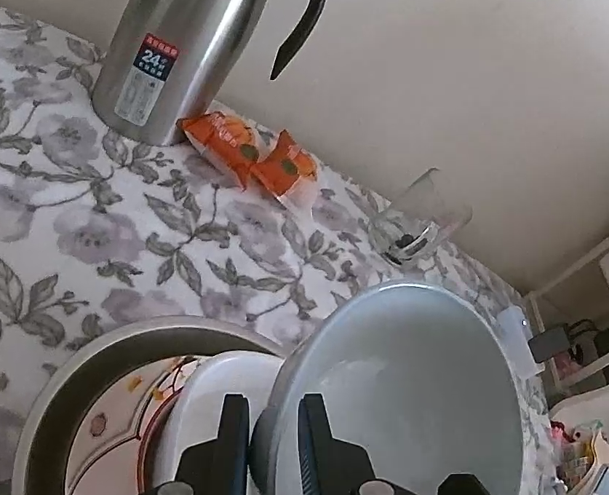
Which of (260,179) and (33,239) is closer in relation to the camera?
(33,239)

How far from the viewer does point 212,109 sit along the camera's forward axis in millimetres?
522

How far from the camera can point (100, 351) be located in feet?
0.745

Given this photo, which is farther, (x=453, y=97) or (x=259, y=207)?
(x=453, y=97)

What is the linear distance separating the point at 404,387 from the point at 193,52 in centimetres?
34.3

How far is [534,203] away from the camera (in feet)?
2.275

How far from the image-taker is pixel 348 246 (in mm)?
533

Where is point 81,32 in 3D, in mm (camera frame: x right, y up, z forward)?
(-287, 296, 493)

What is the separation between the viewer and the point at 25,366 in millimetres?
248

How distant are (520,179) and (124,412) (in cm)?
66.3

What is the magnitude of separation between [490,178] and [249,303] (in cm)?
47.0

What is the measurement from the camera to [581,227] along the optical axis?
72.4 cm

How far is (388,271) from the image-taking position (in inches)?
21.72

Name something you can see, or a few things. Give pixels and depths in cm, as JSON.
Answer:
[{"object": "plates", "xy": [125, 434], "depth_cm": 23.0}]

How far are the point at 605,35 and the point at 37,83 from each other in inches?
28.84

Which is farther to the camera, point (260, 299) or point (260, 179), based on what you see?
point (260, 179)

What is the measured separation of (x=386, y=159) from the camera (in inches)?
25.62

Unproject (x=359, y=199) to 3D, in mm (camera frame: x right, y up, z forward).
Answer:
(76, 67, 616)
